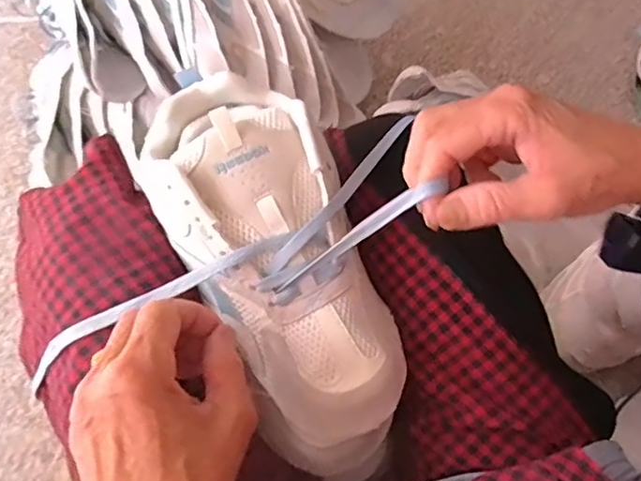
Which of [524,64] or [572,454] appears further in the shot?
[524,64]

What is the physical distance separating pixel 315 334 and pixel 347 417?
0.053 meters

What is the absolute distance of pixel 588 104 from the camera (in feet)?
3.364

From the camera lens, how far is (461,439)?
0.356 metres

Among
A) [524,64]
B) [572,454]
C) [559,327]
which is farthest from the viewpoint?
[524,64]

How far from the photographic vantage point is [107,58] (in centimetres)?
74.1

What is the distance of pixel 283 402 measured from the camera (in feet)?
1.173

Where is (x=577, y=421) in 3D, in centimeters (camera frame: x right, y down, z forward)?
(16.9, 11.9, 35.3)

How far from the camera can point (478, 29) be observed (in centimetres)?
108.5

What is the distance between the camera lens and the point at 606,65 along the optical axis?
1029mm

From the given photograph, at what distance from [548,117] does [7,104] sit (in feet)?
3.572

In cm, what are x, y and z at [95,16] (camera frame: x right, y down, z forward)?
(-27.2, -27.7, 72.7)

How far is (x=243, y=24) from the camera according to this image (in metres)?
0.699

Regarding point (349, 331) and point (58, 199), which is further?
point (58, 199)

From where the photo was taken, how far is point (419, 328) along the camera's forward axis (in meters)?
0.372

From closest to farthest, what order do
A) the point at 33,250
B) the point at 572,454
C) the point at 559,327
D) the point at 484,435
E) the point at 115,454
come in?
the point at 115,454, the point at 572,454, the point at 484,435, the point at 33,250, the point at 559,327

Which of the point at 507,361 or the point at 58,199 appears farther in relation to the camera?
the point at 58,199

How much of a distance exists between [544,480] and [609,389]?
0.533 m

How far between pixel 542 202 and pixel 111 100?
636 millimetres

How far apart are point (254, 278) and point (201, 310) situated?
37mm

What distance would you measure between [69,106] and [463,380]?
0.668m

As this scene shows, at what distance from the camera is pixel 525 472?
12.08 inches

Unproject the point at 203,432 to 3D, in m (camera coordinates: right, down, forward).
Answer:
(-0.053, 0.090, 0.276)
